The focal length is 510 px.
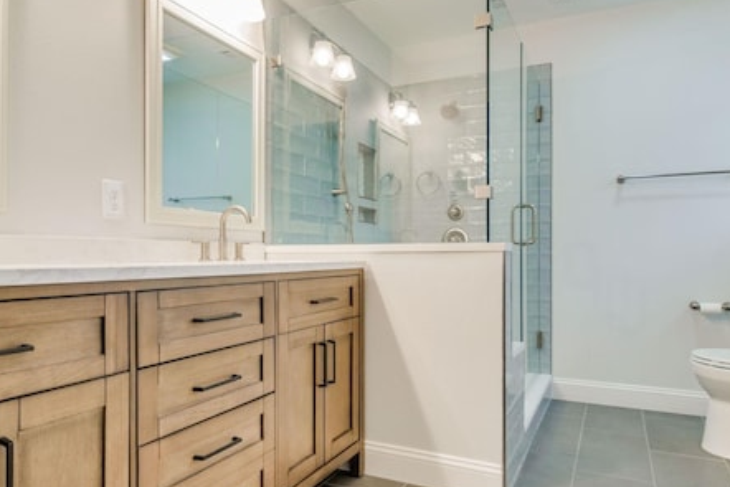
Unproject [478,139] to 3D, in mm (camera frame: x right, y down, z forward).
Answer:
(491, -447, 2246)

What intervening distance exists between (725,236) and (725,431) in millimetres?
1152

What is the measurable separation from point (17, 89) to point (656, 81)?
3.15 meters

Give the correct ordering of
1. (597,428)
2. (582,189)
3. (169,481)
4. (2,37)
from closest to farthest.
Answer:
(169,481) < (2,37) < (597,428) < (582,189)

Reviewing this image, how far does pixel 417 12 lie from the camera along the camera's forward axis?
2.50 meters

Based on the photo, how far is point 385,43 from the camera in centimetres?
272

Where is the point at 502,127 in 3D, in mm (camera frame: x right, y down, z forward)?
(638, -530, 2398)

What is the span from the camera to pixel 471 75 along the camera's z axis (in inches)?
91.3

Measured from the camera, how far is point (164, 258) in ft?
5.87

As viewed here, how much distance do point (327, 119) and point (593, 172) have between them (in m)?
1.68

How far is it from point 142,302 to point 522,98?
250 centimetres

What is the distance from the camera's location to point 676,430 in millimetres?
2586

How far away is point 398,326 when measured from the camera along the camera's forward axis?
6.60 feet

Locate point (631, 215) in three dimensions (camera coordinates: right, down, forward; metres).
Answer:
(1.60, -0.16, 3.06)

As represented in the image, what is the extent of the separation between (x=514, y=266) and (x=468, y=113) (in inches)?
28.6

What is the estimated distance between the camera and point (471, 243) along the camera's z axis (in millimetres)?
1901

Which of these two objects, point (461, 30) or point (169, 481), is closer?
point (169, 481)

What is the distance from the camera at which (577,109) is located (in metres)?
3.22

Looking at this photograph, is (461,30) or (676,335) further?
(676,335)

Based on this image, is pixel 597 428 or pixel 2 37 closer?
pixel 2 37

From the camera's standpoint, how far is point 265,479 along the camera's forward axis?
145 cm

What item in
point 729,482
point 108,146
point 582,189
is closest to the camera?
point 108,146

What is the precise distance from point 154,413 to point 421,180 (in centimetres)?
177
